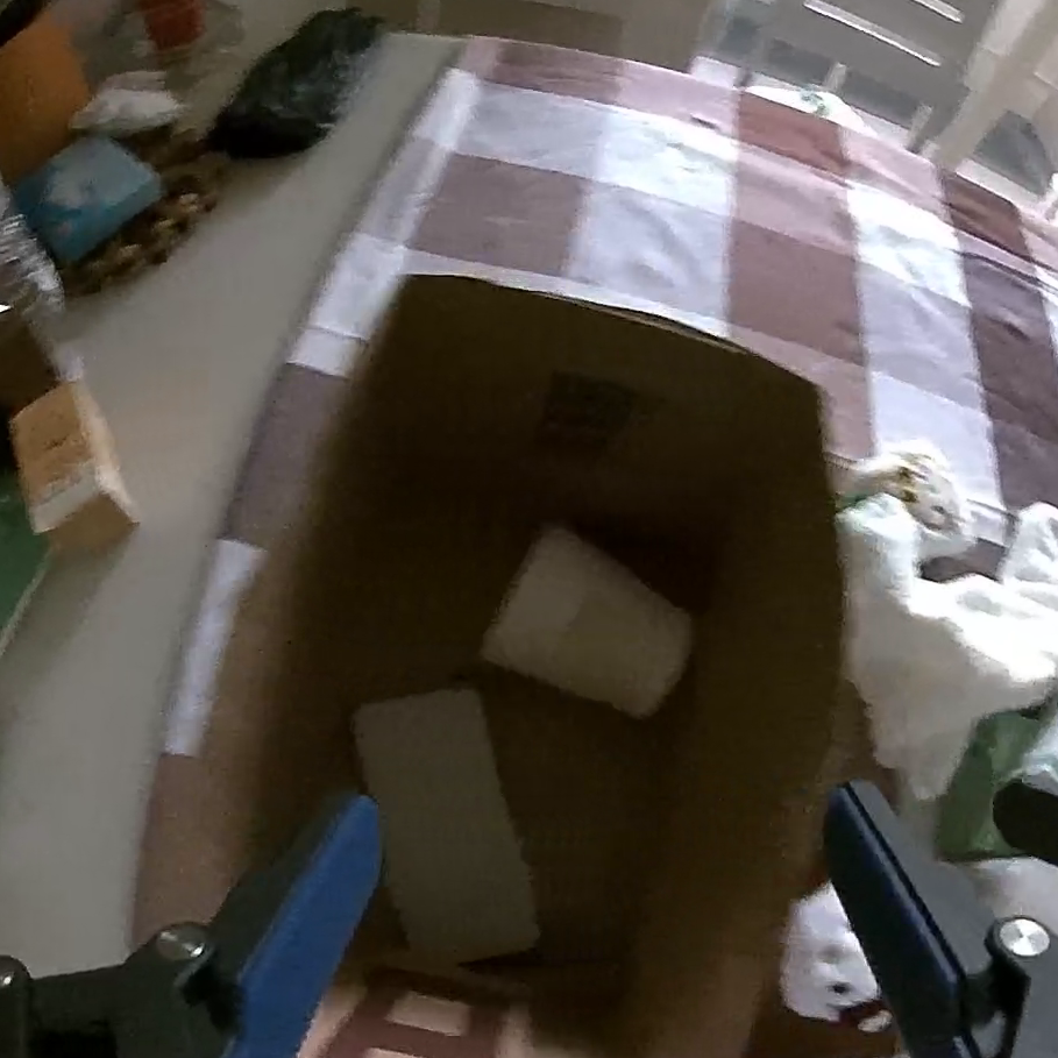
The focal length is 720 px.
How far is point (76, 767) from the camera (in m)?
0.287
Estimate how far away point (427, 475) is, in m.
0.311
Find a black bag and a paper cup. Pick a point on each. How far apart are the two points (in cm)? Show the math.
Black bag: pixel (302, 85), depth ≈ 40.8 cm
Paper cup: pixel (579, 626), depth ≈ 28.1 cm
Offset in the image plane ≈ 46.5 cm
Depth offset = 40.8 - 28.1 = 12.7 cm
Straight-line distance = sqrt(offset in the image plane^2 + depth offset^2) = sqrt(46.5^2 + 12.7^2) = 48.2 cm
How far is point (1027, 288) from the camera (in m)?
0.526
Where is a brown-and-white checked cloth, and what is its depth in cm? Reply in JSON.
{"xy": [942, 317], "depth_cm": 48.3}
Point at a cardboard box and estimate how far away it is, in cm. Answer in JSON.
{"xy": [62, 447], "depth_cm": 28.3}
